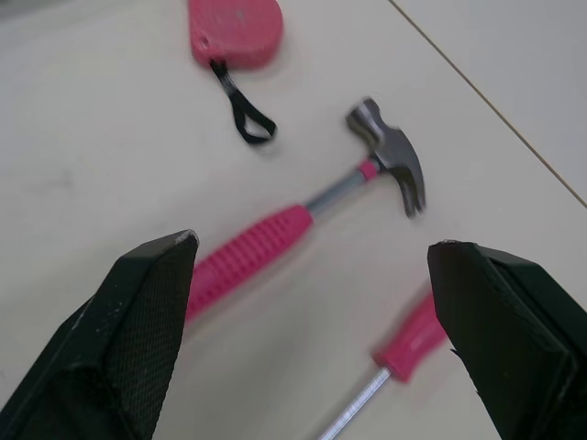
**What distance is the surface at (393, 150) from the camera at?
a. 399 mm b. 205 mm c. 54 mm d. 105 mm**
b. 205 mm

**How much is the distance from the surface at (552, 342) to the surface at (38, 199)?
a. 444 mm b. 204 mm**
b. 204 mm

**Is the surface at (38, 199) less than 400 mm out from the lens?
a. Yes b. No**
a. Yes

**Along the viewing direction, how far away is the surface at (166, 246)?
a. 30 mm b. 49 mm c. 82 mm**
c. 82 mm

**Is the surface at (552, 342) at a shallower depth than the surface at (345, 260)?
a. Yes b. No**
a. Yes

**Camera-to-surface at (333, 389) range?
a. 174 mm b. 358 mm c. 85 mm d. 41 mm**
a. 174 mm

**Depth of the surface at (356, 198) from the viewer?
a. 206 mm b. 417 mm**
a. 206 mm

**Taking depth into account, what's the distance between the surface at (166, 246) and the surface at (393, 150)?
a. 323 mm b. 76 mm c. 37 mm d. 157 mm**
d. 157 mm

